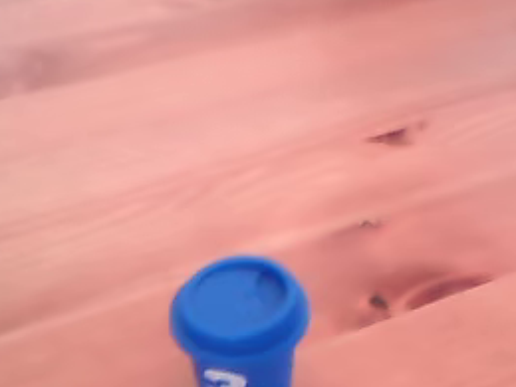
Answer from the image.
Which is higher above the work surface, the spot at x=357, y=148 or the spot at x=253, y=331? spot at x=253, y=331
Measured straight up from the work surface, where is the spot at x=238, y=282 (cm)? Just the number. 4.1
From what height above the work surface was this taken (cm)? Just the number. 20.6
